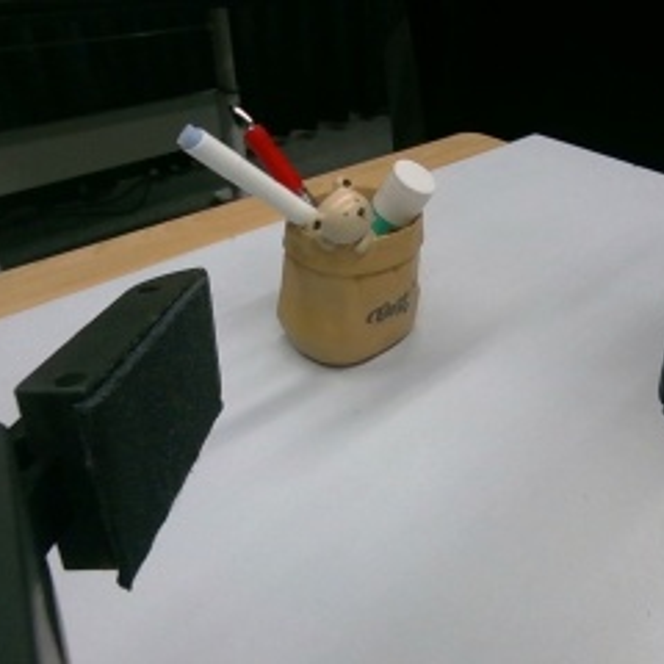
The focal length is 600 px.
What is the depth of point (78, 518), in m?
0.071
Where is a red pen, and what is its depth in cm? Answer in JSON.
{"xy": [258, 139], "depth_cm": 30.7}
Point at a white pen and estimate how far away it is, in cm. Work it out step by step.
Pixel: (200, 145)
Endpoints: (181, 133), (313, 219)
Apparent size = √((313 - 181)² + (219 - 133)²) = 158 px
Actual size ≈ 7.2 cm
Depth = focal length · actual size / apparent size = 600 · 7.2 / 158 = 27.3 cm
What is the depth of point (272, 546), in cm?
24.9
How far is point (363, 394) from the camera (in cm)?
32.7
